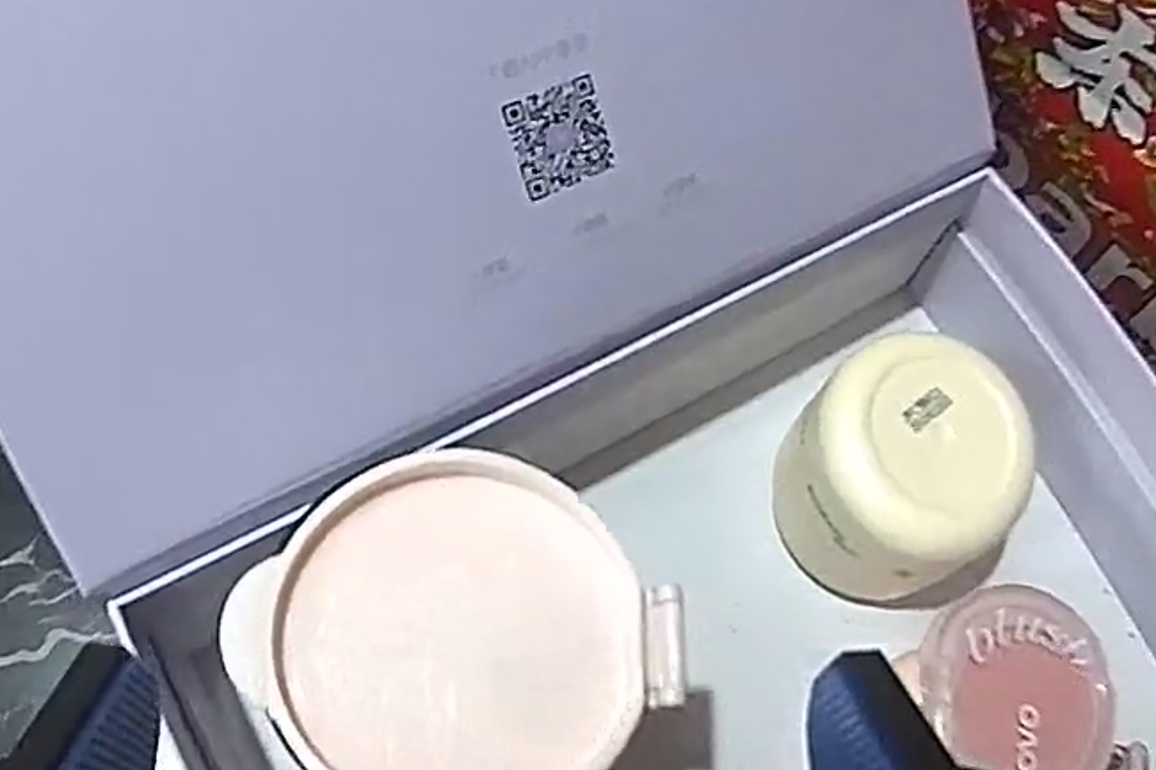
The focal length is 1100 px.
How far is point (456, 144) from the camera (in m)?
0.189
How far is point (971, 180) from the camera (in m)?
0.240
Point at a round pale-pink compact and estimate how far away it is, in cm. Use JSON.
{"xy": [456, 680], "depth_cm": 15.6}
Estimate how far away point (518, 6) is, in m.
0.186
